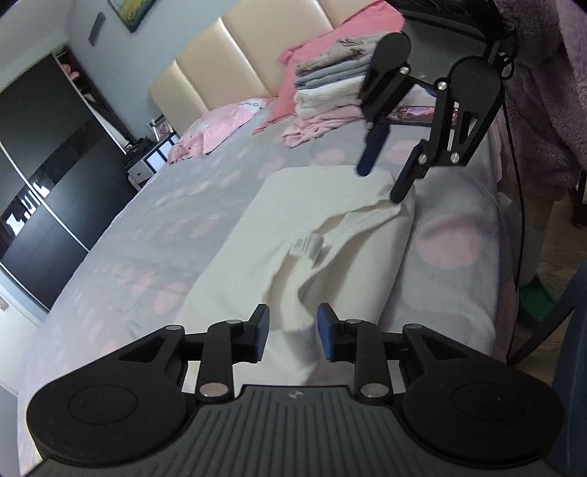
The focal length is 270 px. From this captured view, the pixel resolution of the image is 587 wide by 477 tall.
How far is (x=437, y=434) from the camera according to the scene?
41 mm

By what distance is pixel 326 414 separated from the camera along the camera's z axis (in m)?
0.052

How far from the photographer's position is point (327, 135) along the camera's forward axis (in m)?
0.452

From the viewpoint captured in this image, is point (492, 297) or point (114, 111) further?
point (114, 111)

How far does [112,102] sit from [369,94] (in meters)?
2.680

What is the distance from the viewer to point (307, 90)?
0.504m

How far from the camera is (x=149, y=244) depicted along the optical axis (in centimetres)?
58.0

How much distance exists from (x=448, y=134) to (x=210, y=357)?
189mm

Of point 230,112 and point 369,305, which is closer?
point 369,305

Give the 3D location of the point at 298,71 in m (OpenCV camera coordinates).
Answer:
(0.007, -0.348, 0.475)

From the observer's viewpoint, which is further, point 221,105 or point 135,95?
point 135,95

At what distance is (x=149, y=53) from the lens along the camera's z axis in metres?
1.278

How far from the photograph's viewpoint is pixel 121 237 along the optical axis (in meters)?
0.814

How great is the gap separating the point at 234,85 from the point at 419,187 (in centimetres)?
129.6

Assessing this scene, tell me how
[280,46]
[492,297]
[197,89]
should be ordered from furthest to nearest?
[197,89]
[280,46]
[492,297]

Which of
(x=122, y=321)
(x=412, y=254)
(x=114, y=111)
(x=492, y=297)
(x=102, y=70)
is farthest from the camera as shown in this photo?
(x=114, y=111)

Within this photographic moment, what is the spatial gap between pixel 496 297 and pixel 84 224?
2.665 metres

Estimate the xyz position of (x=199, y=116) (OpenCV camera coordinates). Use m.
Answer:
(-0.599, -0.799, 1.502)

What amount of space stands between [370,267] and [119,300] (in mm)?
520

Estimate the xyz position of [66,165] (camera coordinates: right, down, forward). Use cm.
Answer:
(-201.3, -69.9, 171.4)

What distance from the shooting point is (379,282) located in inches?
7.65

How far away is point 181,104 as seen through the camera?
1.466 m

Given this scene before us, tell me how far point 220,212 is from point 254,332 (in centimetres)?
39.5
